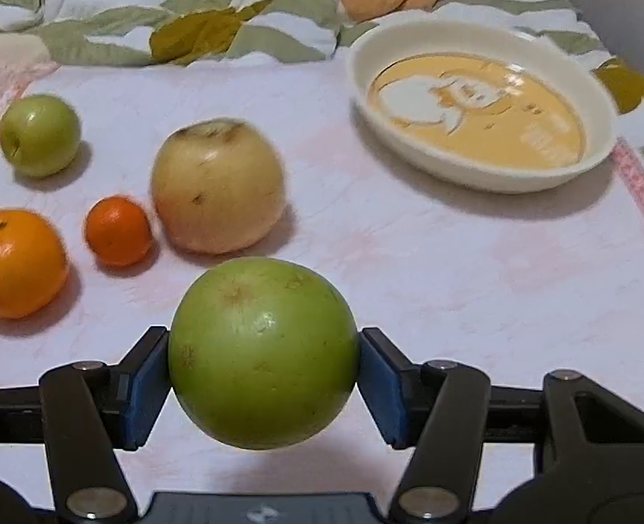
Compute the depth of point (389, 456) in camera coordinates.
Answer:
About 9.2 inches.
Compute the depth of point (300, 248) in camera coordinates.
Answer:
About 12.1 inches.
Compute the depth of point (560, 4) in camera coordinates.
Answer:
About 36.2 inches.
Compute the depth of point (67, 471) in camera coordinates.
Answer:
About 2.5 inches.
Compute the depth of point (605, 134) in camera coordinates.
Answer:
About 13.8 inches.
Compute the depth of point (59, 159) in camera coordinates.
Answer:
About 12.6 inches.
